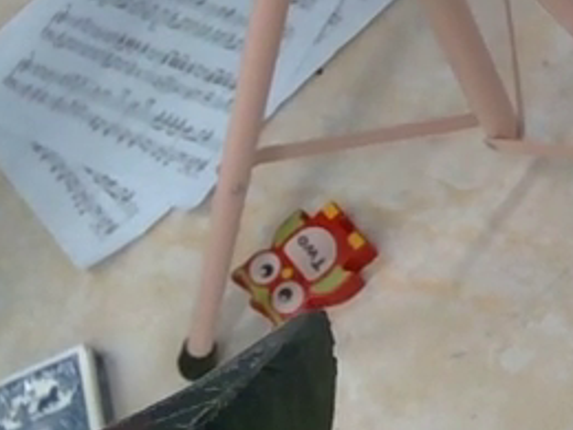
The estimated depth of pixel [113, 281] from the camera is 23.6 in.
Of the two, pixel [393, 73] and pixel [258, 3], the one nearest the camera is pixel [258, 3].
Pixel [322, 424] has a depth from the camera of 5.7 in.
Seen from the camera, pixel [168, 190] lies at a depth of 23.9 in.
The range from the camera to pixel [159, 265] is 23.3 in.
Pixel [212, 177] has a depth from the camera of 23.4 in.
